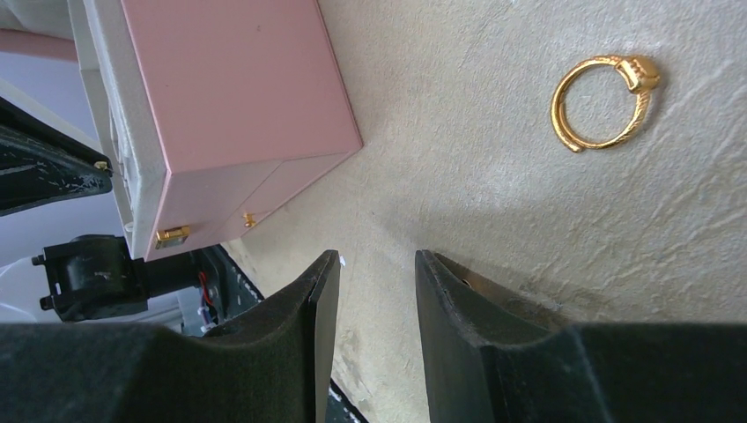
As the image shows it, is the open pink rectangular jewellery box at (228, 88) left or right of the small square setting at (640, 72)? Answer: left
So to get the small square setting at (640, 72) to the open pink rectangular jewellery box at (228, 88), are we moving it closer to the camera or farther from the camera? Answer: farther
